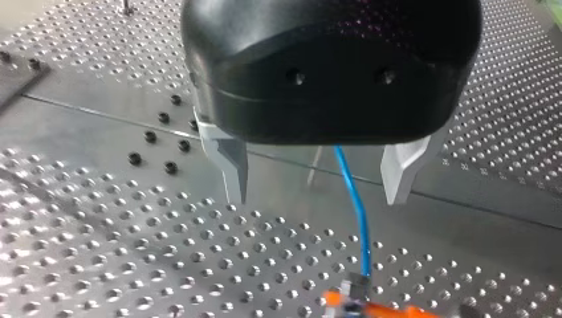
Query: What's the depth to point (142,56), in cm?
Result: About 44.9cm.
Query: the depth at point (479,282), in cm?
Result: 30.9cm or so.
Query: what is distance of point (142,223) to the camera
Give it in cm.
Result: About 29.3cm from the camera.
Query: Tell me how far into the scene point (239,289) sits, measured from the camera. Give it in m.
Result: Looks like 0.268m.
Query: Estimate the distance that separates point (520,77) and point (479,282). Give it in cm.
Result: About 38.9cm, straight-line.
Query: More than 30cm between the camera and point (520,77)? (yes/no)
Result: Yes
